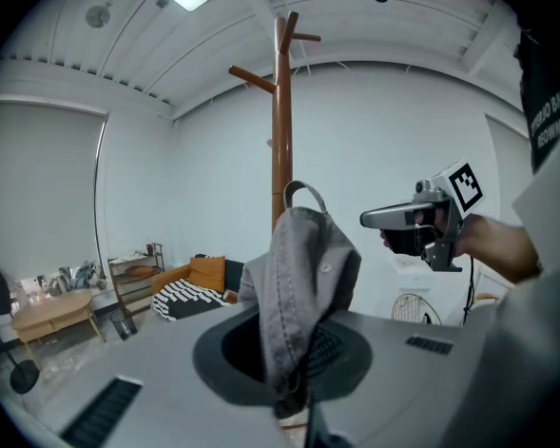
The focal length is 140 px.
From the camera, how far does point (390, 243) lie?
20.0cm

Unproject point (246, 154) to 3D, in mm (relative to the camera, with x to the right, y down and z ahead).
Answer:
(-338, -719, 1383)

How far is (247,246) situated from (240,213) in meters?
0.352

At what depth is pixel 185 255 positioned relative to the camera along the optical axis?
5.836 ft

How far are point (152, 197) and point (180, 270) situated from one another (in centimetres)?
112.7

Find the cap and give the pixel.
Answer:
[302,272]

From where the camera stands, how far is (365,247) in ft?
3.464

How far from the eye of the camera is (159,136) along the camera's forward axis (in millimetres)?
1559

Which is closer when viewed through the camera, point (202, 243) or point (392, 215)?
point (392, 215)

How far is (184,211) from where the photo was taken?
1734mm

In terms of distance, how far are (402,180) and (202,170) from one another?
207.1cm

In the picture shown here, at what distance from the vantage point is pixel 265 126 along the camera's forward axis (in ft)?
4.257

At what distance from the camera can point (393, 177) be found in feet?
3.125

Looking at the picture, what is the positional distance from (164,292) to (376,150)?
7.722 feet

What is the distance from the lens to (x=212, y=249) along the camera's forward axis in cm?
159.6

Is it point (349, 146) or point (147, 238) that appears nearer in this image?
point (349, 146)

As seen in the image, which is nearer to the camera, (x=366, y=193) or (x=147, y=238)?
(x=366, y=193)

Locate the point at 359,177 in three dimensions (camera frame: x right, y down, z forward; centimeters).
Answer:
(64.0, -37.8, 105.1)
